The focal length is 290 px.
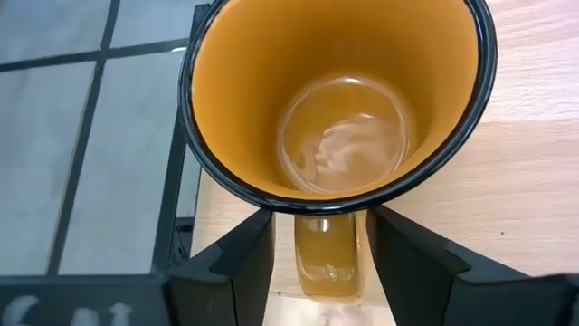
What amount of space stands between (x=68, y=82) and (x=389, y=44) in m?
1.959

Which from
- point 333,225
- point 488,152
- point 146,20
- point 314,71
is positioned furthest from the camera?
point 146,20

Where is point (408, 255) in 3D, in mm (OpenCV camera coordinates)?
(29, 23, 73)

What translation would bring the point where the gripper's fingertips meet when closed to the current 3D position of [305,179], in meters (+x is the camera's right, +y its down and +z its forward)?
(-0.004, -0.012, 0.032)

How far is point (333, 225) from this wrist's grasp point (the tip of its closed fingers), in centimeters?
0.8

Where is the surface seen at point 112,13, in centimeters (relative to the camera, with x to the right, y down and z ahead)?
(-100.0, -85.0, 161.5)

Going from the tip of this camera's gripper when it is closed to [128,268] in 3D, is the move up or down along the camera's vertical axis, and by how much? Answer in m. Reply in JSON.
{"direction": "down", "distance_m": 0.409}

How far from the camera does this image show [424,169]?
0.266 feet

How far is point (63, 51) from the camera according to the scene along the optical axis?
164.6 cm

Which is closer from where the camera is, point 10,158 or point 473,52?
point 473,52

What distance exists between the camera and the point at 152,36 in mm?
1488

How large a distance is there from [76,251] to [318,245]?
1573mm

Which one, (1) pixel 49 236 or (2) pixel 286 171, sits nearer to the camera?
(2) pixel 286 171

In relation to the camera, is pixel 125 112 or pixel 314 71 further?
pixel 125 112

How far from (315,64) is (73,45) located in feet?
6.703

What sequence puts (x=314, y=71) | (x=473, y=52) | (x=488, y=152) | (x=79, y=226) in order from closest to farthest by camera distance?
1. (x=473, y=52)
2. (x=314, y=71)
3. (x=488, y=152)
4. (x=79, y=226)

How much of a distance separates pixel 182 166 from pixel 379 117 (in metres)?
1.222

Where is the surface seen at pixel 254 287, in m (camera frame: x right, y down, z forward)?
(-0.010, 0.031, 0.074)

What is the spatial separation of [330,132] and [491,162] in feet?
0.314

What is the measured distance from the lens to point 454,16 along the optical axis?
94 millimetres

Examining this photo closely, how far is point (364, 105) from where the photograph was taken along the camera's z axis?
0.142m

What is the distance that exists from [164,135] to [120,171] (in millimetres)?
265

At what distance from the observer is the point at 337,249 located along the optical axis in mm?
112

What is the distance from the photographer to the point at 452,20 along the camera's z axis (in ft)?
0.313

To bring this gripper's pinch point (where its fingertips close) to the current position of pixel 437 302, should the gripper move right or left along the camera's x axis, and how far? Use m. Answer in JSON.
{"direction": "right", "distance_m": 0.021}

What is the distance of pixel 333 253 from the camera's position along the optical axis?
0.367ft

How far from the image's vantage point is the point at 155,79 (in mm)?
1416
